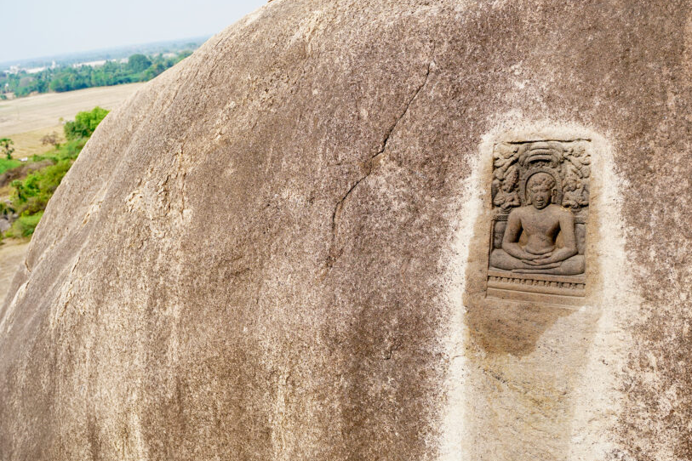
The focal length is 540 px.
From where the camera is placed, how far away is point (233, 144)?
4.85m

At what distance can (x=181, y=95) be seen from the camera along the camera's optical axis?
18.2 ft

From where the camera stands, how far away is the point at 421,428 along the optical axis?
386 centimetres

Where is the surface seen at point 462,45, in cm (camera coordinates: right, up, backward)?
(82, 129, -381)

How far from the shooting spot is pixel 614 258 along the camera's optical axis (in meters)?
3.38

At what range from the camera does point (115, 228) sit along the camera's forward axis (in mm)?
5279

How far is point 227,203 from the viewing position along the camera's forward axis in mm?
4691

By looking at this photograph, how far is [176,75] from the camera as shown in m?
5.98

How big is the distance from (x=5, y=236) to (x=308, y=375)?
2285 cm

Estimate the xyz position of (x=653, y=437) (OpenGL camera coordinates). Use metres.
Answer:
(1.89, -1.28, -3.35)

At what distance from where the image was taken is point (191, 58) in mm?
6058

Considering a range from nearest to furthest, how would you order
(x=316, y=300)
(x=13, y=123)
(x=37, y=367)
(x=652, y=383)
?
(x=652, y=383) → (x=316, y=300) → (x=37, y=367) → (x=13, y=123)

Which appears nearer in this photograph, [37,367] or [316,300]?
[316,300]

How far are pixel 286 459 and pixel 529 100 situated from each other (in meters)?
3.24

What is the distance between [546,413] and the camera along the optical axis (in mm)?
3590

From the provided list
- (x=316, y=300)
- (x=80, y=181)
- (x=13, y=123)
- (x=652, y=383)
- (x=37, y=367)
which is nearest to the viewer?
(x=652, y=383)

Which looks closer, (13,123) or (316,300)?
(316,300)

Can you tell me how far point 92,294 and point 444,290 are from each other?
344 centimetres

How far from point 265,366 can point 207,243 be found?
118 centimetres

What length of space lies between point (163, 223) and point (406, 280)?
2.39 meters

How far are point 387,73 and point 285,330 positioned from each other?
213 cm

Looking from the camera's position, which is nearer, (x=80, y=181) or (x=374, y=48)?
(x=374, y=48)

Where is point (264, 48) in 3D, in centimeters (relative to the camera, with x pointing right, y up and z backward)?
(-76, 169, -505)
